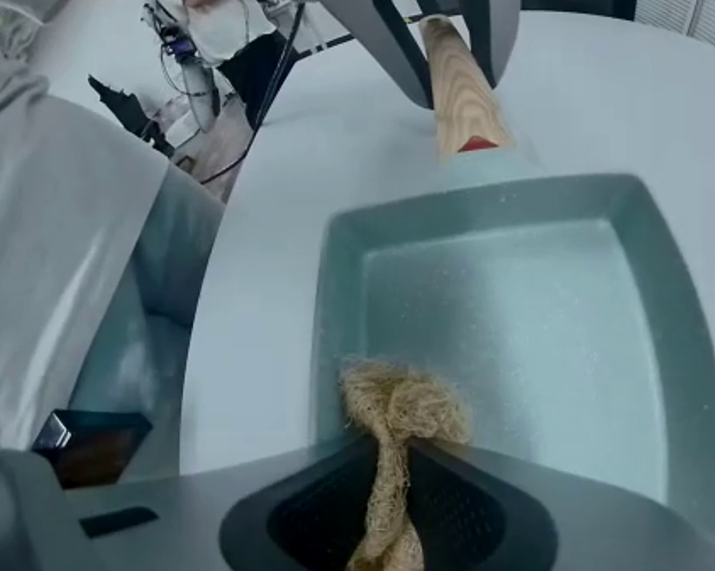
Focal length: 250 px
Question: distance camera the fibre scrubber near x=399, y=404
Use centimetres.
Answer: Estimated at 10.0 centimeters.

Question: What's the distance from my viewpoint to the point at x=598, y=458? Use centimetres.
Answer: I'd say 6.5 centimeters.

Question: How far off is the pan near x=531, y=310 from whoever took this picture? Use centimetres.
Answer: That's 10.6 centimeters.

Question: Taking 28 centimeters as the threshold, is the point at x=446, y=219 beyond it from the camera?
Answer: no

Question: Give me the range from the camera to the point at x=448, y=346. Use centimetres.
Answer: Looks like 11.6 centimeters.

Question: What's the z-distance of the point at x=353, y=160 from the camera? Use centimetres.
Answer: 20.6 centimeters, roughly.

